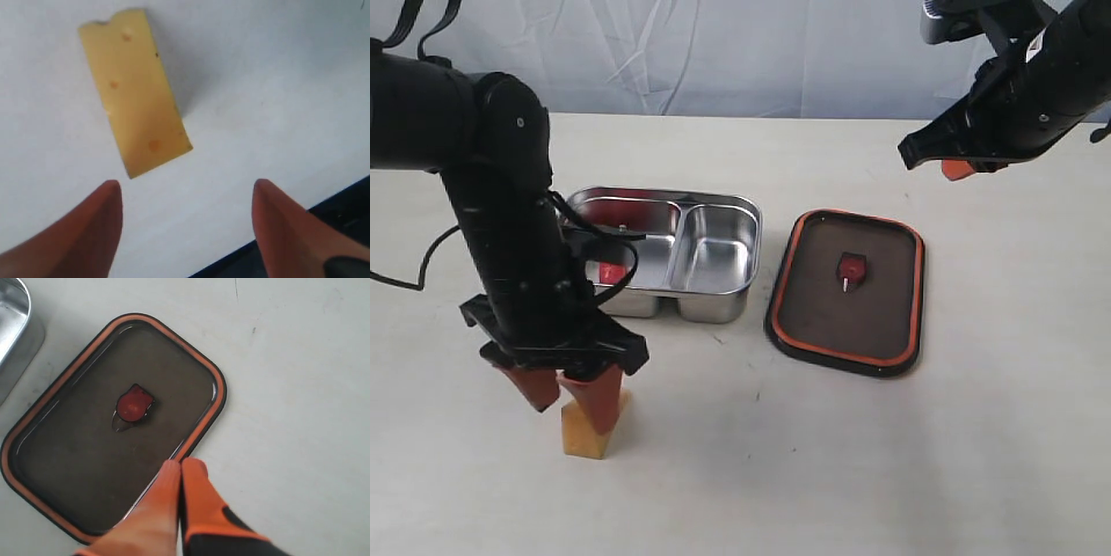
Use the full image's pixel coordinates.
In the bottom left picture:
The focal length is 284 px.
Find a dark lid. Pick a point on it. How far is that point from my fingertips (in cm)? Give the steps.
Where the fingertips would meet: pixel (182, 480), depth ≈ 12.0 cm
Dark lid: pixel (75, 469), depth ≈ 29.1 cm
Ahead = object depth - fingertip depth = 29.1 - 12.0 = 17.1 cm
Right of the fingertips ≈ -10.9 cm
Down from the fingertips ≈ 3.3 cm
Total distance = √(ahead² + right² + down²) = √(17.1² + (-10.9)² + 3.3²) = 20.5 cm
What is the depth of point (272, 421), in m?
0.319
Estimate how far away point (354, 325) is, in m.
0.346
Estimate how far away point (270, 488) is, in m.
0.307
